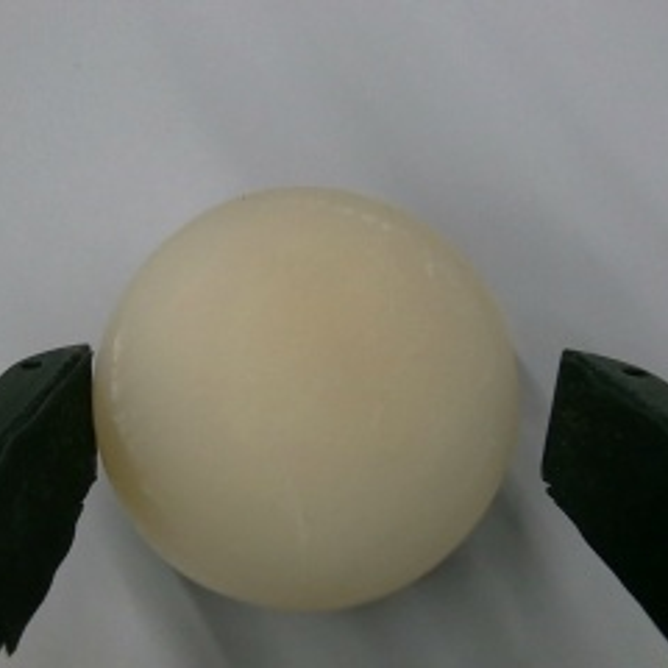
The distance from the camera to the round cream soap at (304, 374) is 9.1 centimetres.
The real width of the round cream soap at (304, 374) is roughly 6.2 centimetres.
